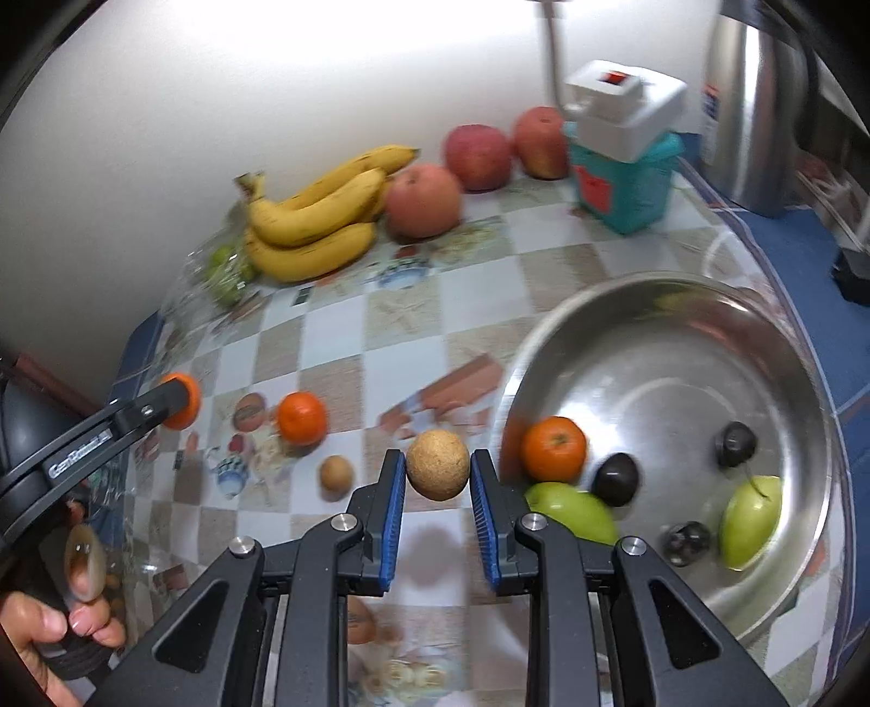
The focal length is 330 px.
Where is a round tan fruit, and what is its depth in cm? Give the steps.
Location: (436, 455)
Opposite edges: (437, 429), (437, 500)
Size in pixels = 500 − 429 = 71 px
Real size ≈ 2.6 cm
Depth = focal length × real size ÷ size in pixels = 330 × 2.6 ÷ 71 = 12.1 cm
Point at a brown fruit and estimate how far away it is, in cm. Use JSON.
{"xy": [336, 472], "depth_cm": 20.4}
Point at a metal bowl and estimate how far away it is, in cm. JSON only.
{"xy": [651, 359], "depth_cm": 18.5}
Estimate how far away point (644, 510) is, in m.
0.15
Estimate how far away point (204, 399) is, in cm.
31.9
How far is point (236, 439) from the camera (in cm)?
27.6
